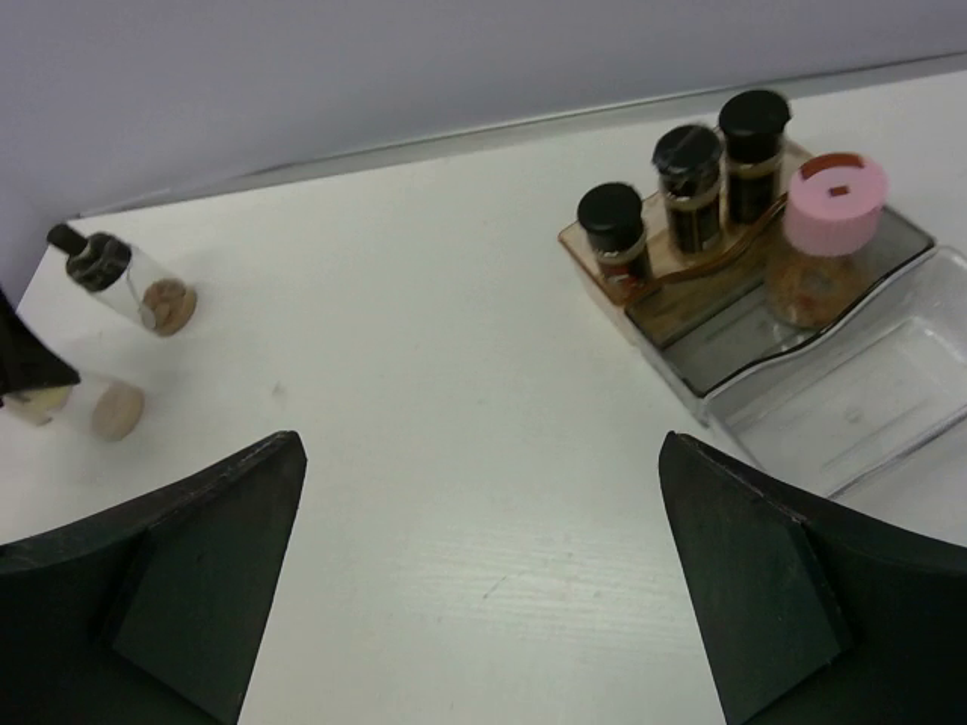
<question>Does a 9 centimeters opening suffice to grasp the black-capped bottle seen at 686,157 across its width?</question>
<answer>Yes.</answer>
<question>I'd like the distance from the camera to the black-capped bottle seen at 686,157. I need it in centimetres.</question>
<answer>Looks like 35.9 centimeters.</answer>
